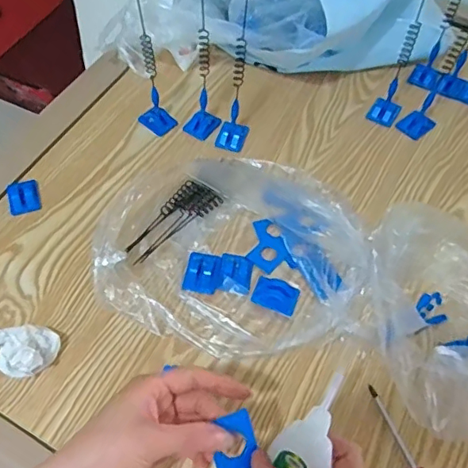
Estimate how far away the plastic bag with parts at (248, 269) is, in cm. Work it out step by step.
Edge pixels: (91, 257), (369, 259)
Real span ≈ 29.3 cm
Span in the image = √((369 − 91)² + (259 − 257)²) = 278 px
Focal length ≈ 520 px
Depth = focal length × real span / span in the image = 520 × 29.3 / 278 = 54.8 cm
